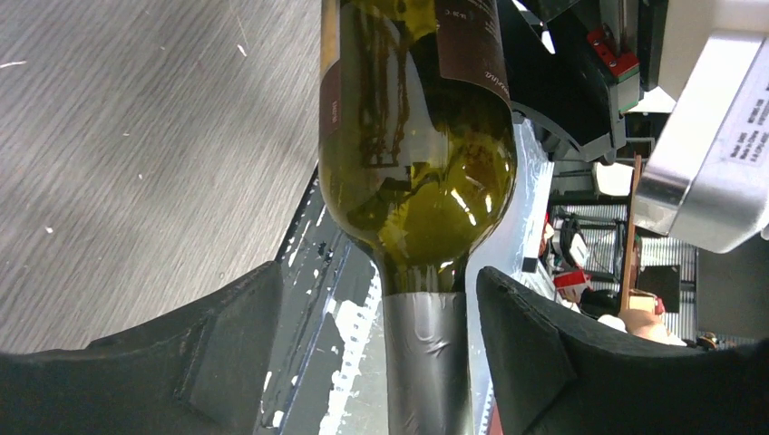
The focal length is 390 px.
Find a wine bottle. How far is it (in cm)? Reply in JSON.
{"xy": [417, 145], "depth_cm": 11.6}
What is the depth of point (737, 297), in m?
2.65
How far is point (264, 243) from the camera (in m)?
0.29
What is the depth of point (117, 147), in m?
0.21
